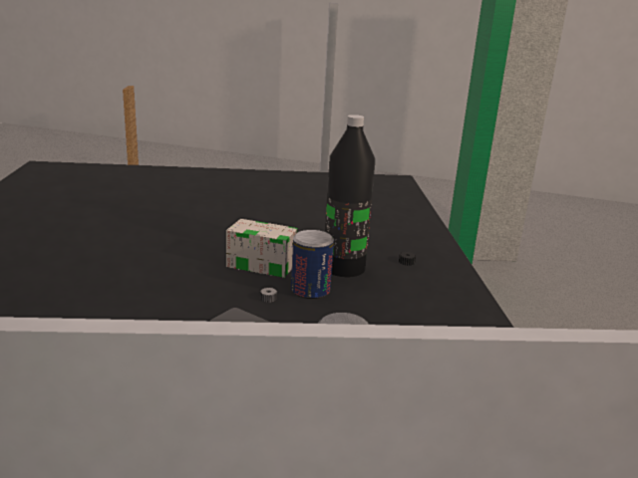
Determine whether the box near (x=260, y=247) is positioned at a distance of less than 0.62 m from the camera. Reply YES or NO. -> NO
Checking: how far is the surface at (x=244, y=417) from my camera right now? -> 0.5 m
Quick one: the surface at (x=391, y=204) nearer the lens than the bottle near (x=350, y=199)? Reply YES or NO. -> NO
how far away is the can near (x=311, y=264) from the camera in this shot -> 1.1 m
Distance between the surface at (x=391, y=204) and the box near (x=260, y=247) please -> 0.6 m
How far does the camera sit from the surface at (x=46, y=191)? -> 1.6 m
